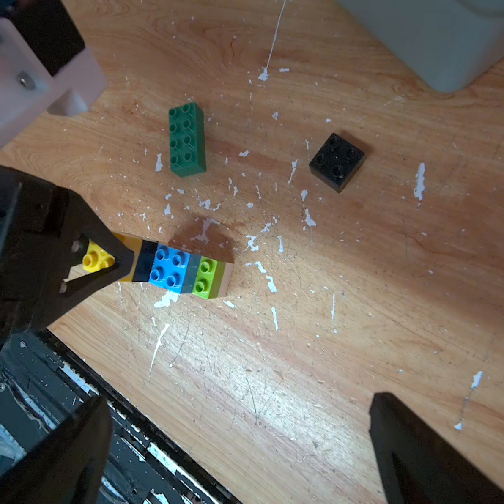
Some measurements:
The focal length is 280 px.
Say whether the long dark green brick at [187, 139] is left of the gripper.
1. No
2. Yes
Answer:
2. Yes
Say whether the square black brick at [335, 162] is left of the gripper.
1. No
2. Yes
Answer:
1. No
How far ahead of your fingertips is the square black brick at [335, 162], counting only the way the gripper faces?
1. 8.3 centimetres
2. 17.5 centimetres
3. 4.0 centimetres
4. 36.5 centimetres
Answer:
2. 17.5 centimetres
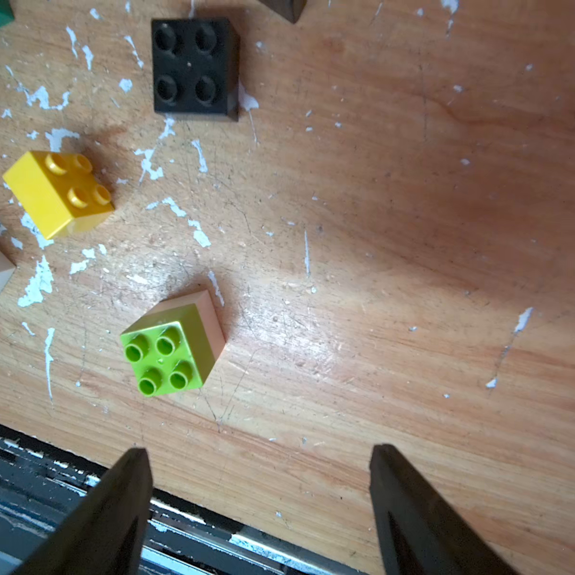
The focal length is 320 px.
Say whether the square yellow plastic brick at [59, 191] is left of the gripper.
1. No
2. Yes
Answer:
2. Yes
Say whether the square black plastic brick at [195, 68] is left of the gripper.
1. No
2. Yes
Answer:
2. Yes
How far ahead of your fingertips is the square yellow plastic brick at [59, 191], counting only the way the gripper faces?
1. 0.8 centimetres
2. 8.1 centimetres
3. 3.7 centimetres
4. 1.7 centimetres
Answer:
2. 8.1 centimetres
